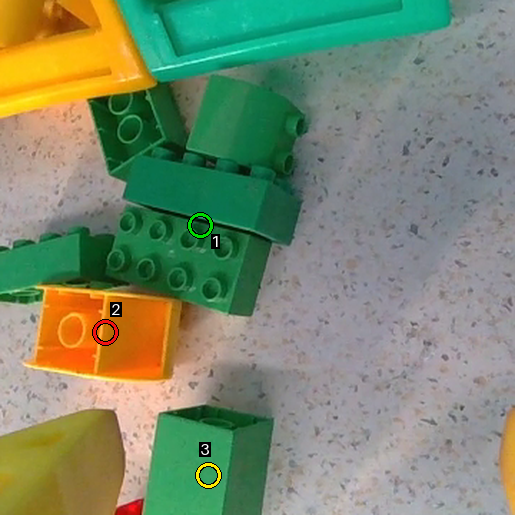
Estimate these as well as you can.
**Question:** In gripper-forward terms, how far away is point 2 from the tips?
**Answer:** 9.7 cm.

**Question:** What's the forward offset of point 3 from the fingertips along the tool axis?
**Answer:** 6.4 cm.

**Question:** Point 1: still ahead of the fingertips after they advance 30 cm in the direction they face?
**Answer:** No.

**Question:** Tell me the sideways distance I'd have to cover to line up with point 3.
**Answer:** Left: 3.3 cm.

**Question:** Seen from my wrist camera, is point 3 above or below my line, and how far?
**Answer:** Down: 8.5 cm.

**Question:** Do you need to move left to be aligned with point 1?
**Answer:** Yes.

